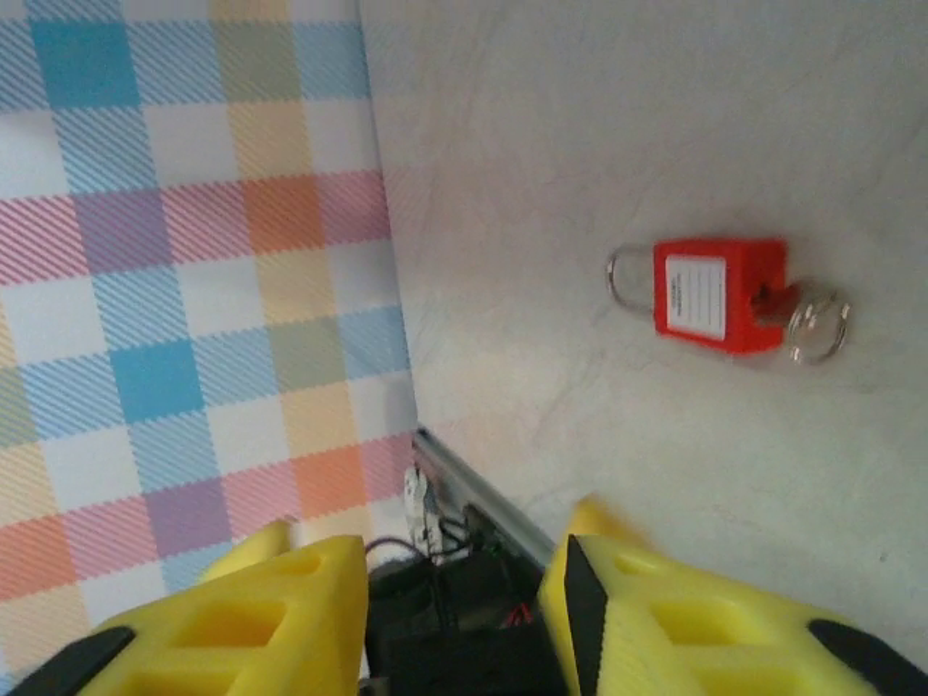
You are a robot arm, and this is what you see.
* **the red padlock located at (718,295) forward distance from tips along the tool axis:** 119 mm
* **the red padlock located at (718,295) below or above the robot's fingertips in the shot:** above
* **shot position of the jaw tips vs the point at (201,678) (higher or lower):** higher
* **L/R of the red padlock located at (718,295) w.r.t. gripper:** right
